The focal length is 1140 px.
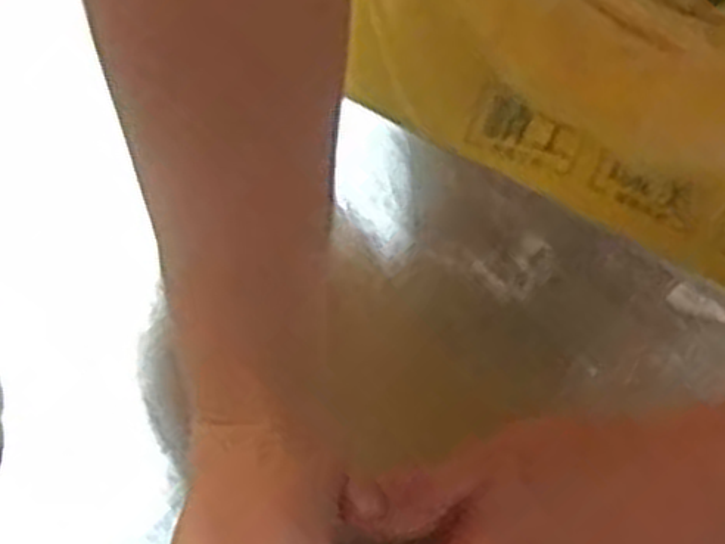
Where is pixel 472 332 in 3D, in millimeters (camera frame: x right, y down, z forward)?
(40, 23, 432)

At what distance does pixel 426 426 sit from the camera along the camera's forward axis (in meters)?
0.419

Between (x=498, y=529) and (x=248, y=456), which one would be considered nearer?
(x=248, y=456)

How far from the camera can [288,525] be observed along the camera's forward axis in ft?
1.010

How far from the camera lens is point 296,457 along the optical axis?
315 mm

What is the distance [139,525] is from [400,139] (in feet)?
0.599

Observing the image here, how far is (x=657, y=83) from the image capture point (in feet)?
1.711

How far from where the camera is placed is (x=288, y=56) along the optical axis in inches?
13.05

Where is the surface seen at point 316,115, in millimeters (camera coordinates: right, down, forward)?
(-14, -46, 336)

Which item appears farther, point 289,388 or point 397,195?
point 397,195

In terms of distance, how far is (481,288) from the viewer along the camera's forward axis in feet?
1.436

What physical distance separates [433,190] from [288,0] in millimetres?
140

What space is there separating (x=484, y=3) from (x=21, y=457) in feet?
0.941

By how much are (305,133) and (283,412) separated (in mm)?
82

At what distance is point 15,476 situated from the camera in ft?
1.254

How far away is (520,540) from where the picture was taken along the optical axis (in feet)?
1.125

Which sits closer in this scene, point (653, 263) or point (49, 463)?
point (49, 463)

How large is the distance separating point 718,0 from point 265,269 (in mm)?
195

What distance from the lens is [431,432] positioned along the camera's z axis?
418 millimetres

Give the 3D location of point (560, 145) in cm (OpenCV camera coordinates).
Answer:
(10.3, -6.6, 61.7)

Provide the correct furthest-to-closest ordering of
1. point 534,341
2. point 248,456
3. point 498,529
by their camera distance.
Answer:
point 534,341
point 498,529
point 248,456

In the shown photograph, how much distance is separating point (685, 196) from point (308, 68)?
31.3cm

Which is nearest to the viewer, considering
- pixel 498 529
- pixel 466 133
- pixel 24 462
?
pixel 498 529
